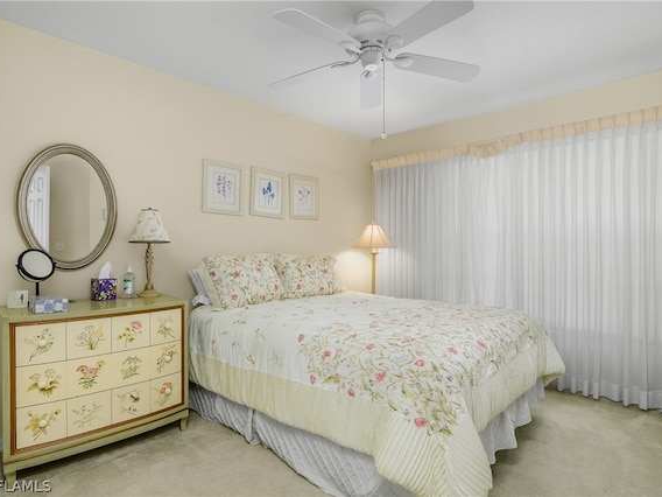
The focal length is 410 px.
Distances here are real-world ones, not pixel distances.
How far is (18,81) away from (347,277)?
3.26m

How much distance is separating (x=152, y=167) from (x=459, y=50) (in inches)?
91.4

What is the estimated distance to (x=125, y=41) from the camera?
265cm

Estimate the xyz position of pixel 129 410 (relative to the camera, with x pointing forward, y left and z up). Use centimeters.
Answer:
(239, 117, -94)

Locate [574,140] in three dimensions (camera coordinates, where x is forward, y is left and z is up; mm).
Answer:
(3294, -2005, 889)

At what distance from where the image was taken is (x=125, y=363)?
237 centimetres

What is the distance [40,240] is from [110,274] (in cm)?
45

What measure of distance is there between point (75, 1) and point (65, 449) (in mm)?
2392

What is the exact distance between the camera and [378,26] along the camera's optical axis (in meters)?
2.19

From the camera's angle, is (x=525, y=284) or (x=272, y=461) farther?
(x=525, y=284)

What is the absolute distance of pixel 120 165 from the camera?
114 inches

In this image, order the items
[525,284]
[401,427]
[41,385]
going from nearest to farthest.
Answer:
1. [401,427]
2. [41,385]
3. [525,284]

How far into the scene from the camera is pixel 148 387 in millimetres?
2465

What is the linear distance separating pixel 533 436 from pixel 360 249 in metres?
2.66

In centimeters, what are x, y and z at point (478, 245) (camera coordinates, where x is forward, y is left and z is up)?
(391, -144, 3)

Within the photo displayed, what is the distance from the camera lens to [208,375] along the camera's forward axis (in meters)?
2.69

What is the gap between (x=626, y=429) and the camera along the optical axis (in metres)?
2.58

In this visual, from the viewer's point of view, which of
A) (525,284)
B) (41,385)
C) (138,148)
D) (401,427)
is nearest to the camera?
(401,427)

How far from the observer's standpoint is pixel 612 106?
3147 millimetres

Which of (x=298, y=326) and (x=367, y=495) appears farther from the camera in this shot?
(x=298, y=326)

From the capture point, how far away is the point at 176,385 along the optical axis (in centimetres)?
261

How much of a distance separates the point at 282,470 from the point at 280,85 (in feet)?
7.42

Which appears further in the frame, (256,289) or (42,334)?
(256,289)
